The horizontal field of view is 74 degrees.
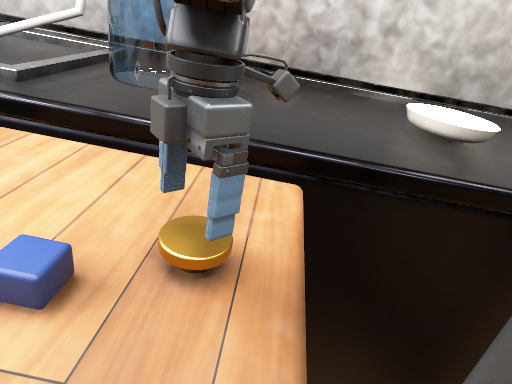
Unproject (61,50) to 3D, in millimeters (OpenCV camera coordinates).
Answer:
(-708, -515, 1246)

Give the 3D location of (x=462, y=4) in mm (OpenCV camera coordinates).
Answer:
(709, -644, 1176)

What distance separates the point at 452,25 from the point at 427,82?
7.84 inches

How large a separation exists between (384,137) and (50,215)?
0.791 meters

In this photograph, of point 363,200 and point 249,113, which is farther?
point 363,200

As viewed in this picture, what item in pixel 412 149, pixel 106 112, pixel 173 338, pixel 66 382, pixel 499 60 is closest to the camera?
pixel 66 382

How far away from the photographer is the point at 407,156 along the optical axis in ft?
2.646

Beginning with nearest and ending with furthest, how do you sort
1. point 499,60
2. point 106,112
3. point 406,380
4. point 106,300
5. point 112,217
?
point 106,300 < point 112,217 < point 106,112 < point 406,380 < point 499,60

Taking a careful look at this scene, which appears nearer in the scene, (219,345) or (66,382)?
(66,382)

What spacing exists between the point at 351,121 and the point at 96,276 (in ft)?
2.741

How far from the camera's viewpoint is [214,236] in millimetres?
337

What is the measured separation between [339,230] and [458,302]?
1.244ft

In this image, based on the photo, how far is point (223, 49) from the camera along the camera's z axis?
280mm

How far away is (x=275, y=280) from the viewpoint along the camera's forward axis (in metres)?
0.434

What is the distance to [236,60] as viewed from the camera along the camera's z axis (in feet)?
0.989

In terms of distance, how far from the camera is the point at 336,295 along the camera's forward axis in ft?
3.016

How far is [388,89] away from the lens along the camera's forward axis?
1.562m

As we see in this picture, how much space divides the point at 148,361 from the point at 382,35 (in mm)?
1306

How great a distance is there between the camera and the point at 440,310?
0.903m

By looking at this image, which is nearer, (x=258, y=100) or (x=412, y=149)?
(x=412, y=149)

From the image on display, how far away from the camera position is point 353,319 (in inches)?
37.46

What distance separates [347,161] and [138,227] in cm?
45.2

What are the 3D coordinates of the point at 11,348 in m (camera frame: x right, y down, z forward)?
(-0.216, 0.138, 0.303)
